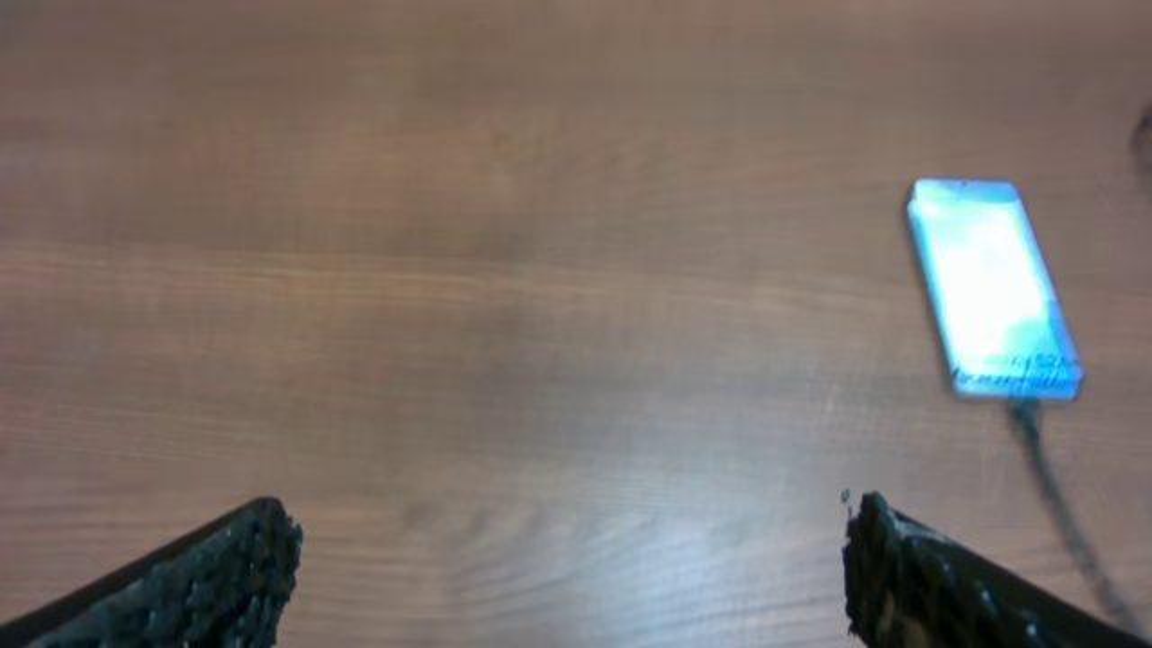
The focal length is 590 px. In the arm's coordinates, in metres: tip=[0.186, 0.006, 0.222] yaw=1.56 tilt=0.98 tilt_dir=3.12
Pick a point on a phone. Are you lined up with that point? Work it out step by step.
Phone: pixel (1010, 350)
Where the gripper would land, going straight down: (565, 619)
Gap right in the image: about 0.276 m
Gap up in the image: about 0.154 m
Image right, in the arm's axes = (cos(yaw), sin(yaw)) = (cos(1.56), sin(1.56)) = (0.011, 1.000)
Image up, in the arm's axes = (-sin(yaw), cos(yaw)) = (-1.000, 0.011)
Move = gap right * image right + gap up * image up = 0.276 * (0.011, 1.000) + 0.154 * (-1.000, 0.011) = (-0.151, 0.278) m
Target = tip + move = (0.186, 0.006) + (-0.151, 0.278) = (0.035, 0.284) m
Distance to move = sqrt((-0.151)^2 + 0.278^2) = 0.316 m
Lined up (within 0.02 m)? 0.316 >= 0.02, so no
